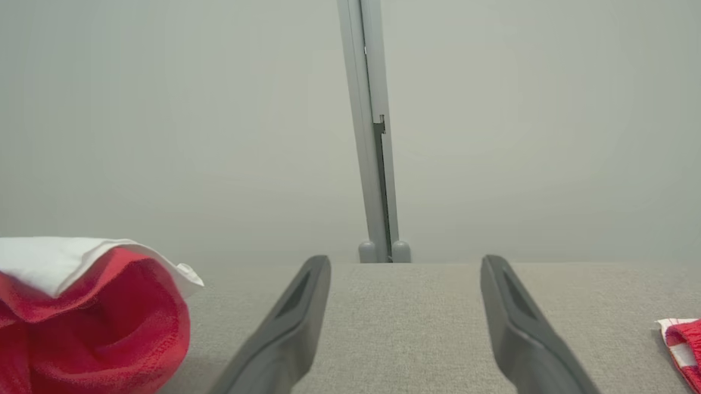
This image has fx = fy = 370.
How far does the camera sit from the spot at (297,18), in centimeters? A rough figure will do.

Approximately 70 centimeters

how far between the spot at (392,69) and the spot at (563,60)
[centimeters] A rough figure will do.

Approximately 29 centimeters

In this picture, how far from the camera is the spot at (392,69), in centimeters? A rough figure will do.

Approximately 69 centimeters

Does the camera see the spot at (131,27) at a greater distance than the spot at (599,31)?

Yes

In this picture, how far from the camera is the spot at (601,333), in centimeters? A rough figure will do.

Approximately 29 centimeters

